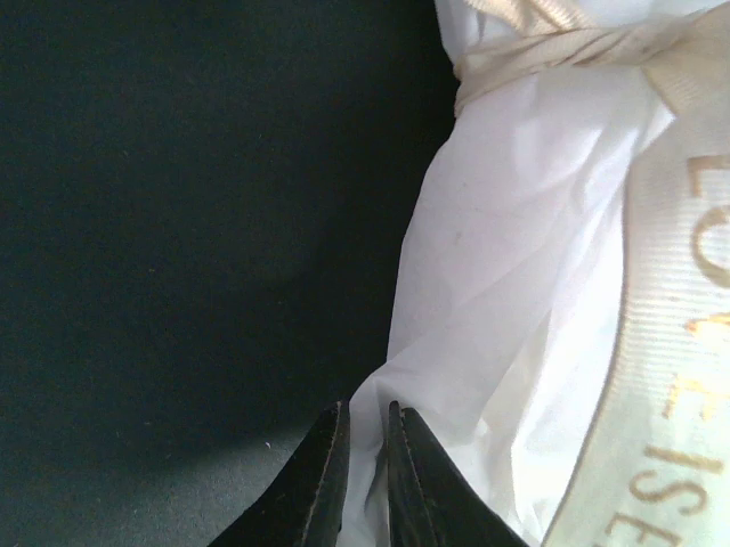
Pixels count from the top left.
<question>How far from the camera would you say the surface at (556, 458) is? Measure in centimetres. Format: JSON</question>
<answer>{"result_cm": 12.9}</answer>
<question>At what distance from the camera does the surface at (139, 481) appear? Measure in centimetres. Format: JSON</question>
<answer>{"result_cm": 11.3}</answer>
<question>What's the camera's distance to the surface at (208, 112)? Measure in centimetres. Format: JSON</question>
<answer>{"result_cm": 11.2}</answer>
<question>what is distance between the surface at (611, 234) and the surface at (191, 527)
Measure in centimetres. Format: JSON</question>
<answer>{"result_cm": 13.9}</answer>
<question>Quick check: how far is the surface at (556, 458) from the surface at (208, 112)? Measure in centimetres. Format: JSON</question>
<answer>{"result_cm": 13.6}</answer>
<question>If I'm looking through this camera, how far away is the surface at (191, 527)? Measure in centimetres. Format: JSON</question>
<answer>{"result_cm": 11.6}</answer>
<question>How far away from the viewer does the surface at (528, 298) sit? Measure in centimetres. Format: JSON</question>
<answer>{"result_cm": 12.1}</answer>
